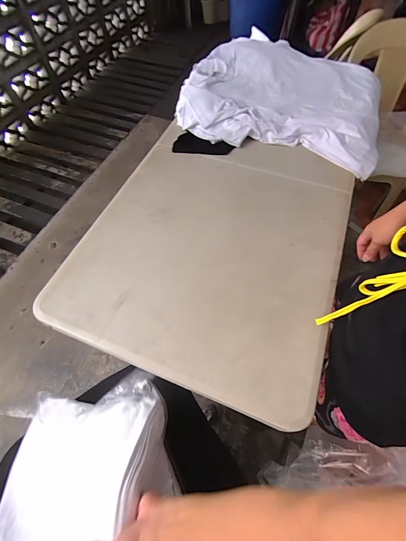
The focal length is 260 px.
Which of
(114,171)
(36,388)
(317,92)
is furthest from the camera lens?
(114,171)

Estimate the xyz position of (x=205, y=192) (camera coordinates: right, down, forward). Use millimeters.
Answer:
(6, -221, 745)

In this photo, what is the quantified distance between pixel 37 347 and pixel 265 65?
1.61m

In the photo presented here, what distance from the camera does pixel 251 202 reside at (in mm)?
724

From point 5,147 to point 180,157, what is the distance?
2.16m

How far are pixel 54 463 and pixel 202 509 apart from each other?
1.188 ft

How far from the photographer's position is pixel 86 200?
1778mm

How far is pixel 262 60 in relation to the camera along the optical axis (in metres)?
1.01

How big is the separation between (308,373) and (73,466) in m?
0.49

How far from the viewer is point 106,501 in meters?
0.43

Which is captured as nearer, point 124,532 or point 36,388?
point 124,532

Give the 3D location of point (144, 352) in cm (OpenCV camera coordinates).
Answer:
(-11.6, 16.2, 51.7)

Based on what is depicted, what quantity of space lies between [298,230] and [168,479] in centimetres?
66.4

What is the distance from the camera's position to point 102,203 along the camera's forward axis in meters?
1.79

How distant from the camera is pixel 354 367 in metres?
0.45

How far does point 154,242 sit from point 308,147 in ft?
1.92

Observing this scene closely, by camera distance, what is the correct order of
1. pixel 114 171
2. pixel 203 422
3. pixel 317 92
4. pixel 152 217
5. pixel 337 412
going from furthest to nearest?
pixel 114 171, pixel 317 92, pixel 203 422, pixel 152 217, pixel 337 412

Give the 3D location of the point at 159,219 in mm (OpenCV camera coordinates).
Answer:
(-112, -132, 682)

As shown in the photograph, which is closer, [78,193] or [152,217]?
[152,217]

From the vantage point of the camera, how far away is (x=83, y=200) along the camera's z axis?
5.843 feet

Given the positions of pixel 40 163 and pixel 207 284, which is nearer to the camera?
pixel 207 284

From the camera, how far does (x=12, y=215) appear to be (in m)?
1.83

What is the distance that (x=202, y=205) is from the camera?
72.5cm
